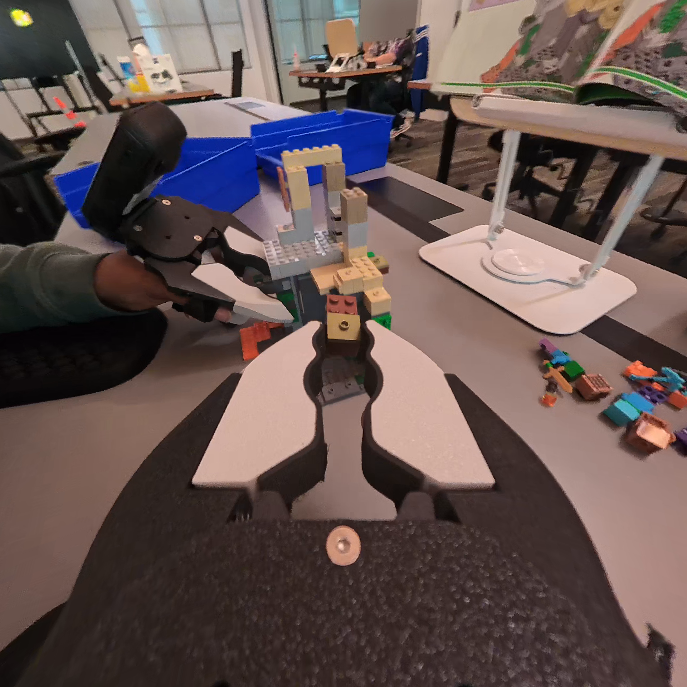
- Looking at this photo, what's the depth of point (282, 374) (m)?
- approximately 0.09 m
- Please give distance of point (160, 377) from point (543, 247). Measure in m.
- approximately 0.52 m
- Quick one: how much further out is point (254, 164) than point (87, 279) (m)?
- approximately 0.34 m
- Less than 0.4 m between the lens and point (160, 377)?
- yes
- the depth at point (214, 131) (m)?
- approximately 0.96 m
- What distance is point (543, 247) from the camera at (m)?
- approximately 0.42 m
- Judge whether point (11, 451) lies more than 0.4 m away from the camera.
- no
